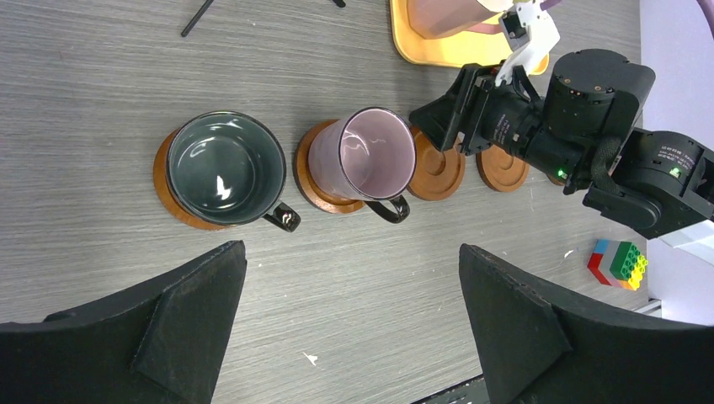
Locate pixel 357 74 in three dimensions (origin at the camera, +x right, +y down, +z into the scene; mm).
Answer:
(1, -159, 443)

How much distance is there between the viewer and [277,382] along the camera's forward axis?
1.313 ft

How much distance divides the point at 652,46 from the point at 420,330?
795 mm

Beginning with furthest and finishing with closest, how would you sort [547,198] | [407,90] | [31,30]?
[547,198] → [407,90] → [31,30]

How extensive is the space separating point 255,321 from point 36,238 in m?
0.206

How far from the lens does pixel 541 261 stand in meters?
0.614

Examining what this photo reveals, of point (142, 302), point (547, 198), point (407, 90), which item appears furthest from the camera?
point (547, 198)

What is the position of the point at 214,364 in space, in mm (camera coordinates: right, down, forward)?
(-46, 52, 117)

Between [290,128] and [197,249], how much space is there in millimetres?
161

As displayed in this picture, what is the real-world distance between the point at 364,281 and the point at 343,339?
73 mm

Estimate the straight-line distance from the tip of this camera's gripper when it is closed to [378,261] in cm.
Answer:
31.7

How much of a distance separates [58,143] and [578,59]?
440 millimetres

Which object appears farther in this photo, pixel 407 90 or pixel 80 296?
pixel 407 90

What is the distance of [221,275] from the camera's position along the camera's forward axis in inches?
4.82

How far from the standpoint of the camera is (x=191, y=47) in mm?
356

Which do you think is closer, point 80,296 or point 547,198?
point 80,296

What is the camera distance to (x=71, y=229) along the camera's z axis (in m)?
0.312

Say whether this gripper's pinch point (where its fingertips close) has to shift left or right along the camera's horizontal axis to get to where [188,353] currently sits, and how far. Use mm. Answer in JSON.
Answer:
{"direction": "left", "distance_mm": 44}

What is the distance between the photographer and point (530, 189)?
598mm

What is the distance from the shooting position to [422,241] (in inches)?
19.40

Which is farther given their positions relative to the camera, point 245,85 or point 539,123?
point 245,85

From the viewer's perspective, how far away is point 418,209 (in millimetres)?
490

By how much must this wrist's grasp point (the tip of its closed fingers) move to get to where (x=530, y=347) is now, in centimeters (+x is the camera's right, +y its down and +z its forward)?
(4.5, 1.7, -6.2)

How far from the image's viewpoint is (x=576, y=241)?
660 millimetres

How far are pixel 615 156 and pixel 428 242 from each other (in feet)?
0.814

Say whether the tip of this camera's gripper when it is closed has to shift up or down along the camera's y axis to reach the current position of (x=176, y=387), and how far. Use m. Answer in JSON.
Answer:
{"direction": "down", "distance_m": 0.029}

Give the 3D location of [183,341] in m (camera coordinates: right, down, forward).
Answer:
(-0.046, 0.037, 0.097)
